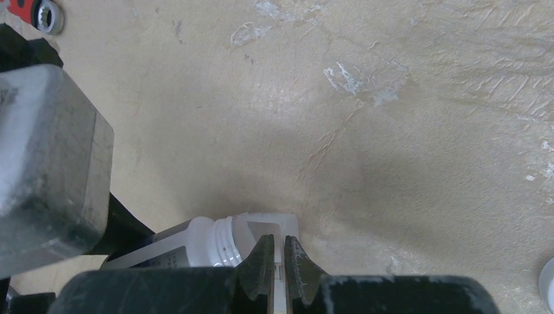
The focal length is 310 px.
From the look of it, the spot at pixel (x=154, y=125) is 26.0 cm from the camera.
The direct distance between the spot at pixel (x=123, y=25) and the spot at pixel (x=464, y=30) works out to 26.0 cm.
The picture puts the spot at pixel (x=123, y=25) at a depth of 26.7 cm.
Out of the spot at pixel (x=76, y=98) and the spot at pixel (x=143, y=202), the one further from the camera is the spot at pixel (x=143, y=202).
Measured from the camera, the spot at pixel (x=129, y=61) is 26.8 cm away.
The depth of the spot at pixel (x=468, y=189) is 15.2 cm.
